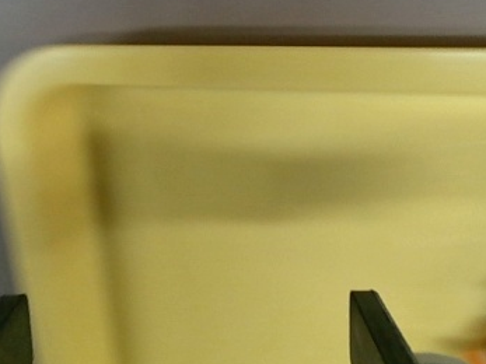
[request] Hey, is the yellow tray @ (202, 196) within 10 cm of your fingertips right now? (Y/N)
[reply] Y
